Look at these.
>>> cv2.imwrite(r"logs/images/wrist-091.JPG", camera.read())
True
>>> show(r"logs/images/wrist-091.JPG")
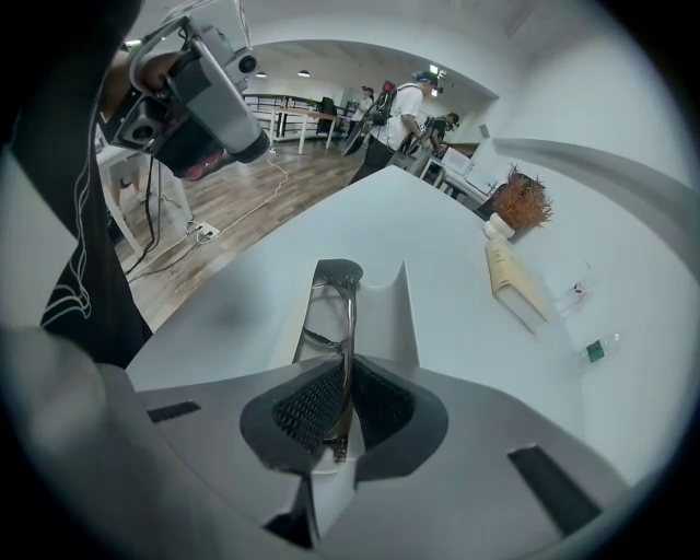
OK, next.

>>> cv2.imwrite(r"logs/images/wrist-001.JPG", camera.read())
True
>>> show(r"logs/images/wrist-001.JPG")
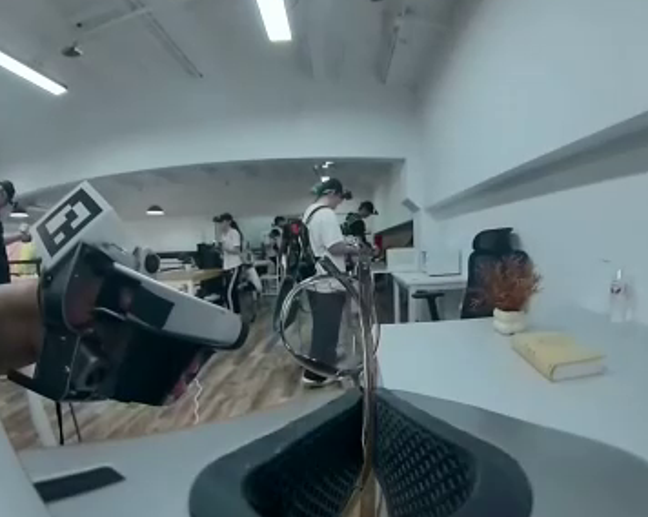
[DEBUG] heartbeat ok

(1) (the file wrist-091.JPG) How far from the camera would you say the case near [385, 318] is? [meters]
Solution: 0.16 m.
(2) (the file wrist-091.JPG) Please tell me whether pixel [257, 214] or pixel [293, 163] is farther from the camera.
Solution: Pixel [293, 163].
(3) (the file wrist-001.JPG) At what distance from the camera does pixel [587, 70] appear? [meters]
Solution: 0.64 m.
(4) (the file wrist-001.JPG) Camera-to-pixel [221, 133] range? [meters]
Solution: 3.21 m.
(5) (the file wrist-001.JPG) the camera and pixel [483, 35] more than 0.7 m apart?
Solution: Yep.
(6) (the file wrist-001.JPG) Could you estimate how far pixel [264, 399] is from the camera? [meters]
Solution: 1.84 m.
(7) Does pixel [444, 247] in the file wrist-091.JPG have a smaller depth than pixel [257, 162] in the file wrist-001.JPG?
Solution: Yep.
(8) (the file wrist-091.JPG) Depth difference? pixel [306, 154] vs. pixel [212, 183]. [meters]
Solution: 1.16 m.
